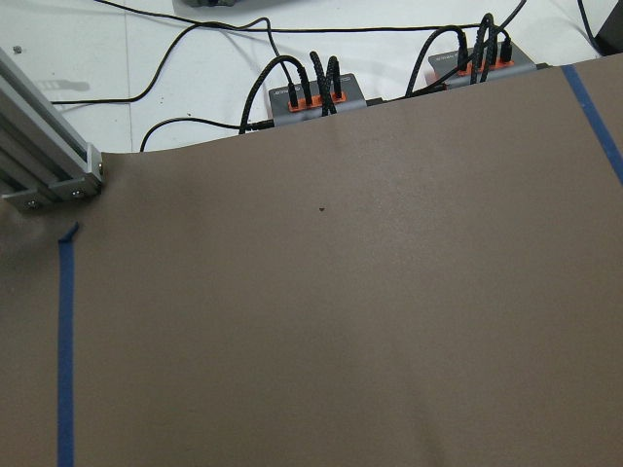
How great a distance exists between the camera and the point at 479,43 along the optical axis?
41.0 centimetres

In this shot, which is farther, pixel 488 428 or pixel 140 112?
pixel 140 112

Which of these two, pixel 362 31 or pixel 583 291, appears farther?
pixel 362 31

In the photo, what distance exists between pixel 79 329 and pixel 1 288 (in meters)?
0.069

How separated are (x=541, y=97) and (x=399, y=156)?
123 mm

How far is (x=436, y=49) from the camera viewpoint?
1.642 ft

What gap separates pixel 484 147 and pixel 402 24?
10.33 inches

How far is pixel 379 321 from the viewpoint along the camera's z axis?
291 millimetres

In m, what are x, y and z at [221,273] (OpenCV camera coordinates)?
(-0.063, 0.029, 0.310)

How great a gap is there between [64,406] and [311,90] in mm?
343

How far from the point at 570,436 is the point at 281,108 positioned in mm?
360

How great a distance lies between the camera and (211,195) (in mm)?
335

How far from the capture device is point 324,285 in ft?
0.992

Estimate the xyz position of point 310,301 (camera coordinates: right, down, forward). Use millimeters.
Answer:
(-2, 46, 299)

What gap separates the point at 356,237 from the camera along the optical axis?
314 mm

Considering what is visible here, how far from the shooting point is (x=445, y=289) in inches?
11.66

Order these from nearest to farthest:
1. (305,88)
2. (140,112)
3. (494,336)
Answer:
1. (494,336)
2. (305,88)
3. (140,112)

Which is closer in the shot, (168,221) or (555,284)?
(555,284)

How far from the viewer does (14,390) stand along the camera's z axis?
28.8cm

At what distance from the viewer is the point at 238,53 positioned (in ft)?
1.725

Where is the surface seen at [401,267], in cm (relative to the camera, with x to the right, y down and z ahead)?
(6.0, 2.4, 30.4)

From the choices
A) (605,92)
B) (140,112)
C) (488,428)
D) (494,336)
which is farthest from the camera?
(140,112)

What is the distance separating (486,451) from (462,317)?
7.8 centimetres
